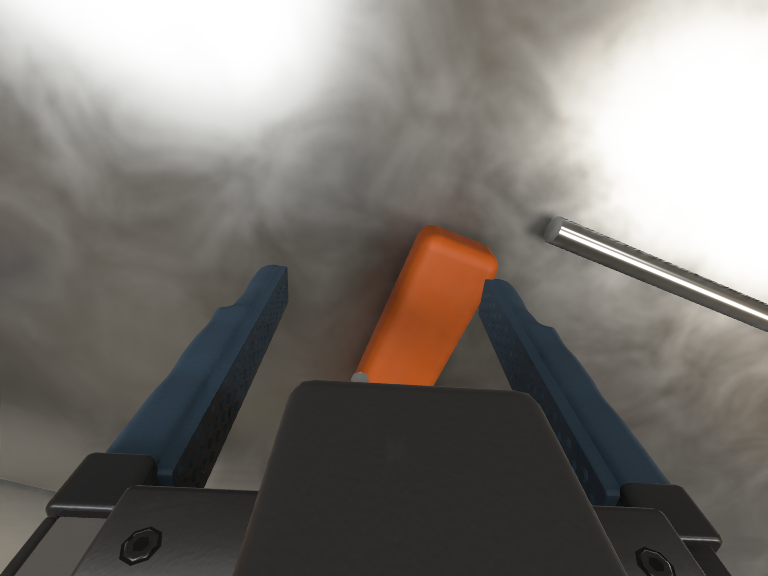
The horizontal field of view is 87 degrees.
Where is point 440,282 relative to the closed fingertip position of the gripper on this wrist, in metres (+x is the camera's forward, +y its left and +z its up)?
(0.038, -0.028, 0.004)

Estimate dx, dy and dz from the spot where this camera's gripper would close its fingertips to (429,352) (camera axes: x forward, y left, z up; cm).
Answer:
(5.6, -2.5, -3.5)

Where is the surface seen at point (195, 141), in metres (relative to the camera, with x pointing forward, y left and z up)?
(0.214, 0.100, 0.078)

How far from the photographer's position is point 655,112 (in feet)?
0.686

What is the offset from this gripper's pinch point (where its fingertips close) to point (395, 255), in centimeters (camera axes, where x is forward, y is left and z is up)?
(7.4, -0.6, 2.1)

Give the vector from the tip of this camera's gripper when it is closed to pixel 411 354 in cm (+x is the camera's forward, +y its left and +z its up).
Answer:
(5.7, -1.5, -3.6)

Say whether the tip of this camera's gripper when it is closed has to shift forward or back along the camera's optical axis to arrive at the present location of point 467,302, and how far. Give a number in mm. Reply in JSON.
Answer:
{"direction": "forward", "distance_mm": 43}

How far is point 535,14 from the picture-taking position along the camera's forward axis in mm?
191

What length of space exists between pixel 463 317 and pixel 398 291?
1.47 inches

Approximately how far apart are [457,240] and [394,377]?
8.6 centimetres

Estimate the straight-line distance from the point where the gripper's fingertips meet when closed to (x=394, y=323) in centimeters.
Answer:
5.2

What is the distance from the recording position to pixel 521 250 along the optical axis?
24.2cm

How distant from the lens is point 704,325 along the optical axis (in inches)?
10.42

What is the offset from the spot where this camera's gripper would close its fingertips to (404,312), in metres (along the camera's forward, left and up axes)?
(0.045, -0.010, -0.012)

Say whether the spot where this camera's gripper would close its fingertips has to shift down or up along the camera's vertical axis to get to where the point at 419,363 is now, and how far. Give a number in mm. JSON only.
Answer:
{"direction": "down", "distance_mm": 42}

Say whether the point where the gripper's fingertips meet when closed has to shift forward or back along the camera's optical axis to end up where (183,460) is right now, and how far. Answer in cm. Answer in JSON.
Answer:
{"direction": "back", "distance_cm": 9.1}

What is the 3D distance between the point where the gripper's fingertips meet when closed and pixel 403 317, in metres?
0.050

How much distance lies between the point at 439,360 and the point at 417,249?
0.066 m

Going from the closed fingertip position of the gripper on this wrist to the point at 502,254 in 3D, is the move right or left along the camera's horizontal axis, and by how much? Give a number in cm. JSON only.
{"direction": "right", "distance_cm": 7.1}

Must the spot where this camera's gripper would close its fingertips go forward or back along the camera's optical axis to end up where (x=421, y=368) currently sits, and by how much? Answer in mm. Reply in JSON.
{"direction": "forward", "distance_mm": 61}
